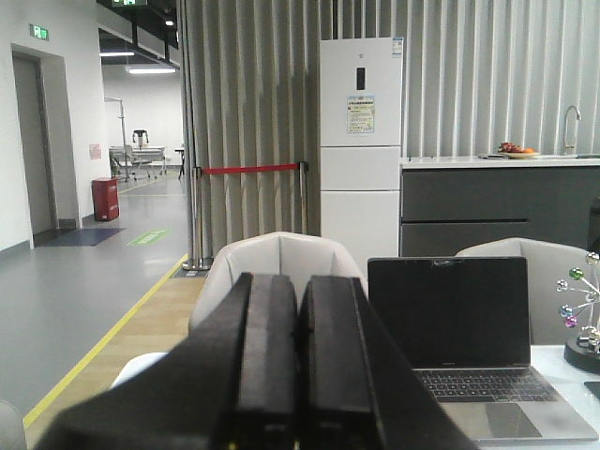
d_depth(the spot at (150,303), the spot at (238,383)) = 3.21 metres
real distance the spot at (382,63) to the spot at (150,303) = 2.37 metres
distance camera to the spot at (351,44) = 3.26 metres
sensor-to-spot at (44,380) distance = 2.29 metres
the spot at (466,304) depth (from camera) = 0.87 metres
the spot at (511,299) depth estimate = 0.87 metres
lens-to-spot at (382,63) distance = 3.27 metres
